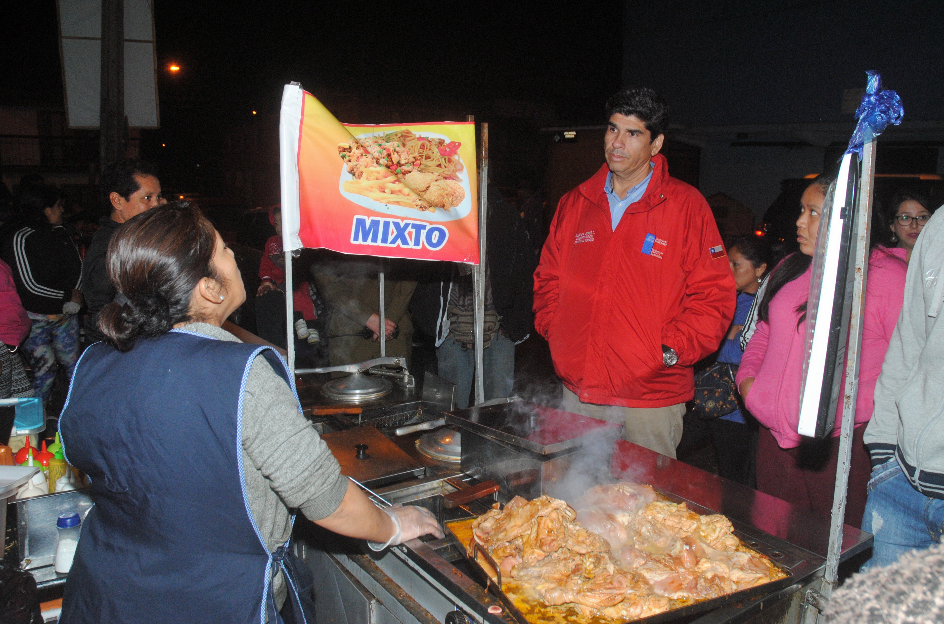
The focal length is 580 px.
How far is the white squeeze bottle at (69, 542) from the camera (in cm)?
210.4
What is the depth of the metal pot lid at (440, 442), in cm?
271.9
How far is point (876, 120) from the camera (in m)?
1.541
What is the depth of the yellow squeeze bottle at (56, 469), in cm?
267.4
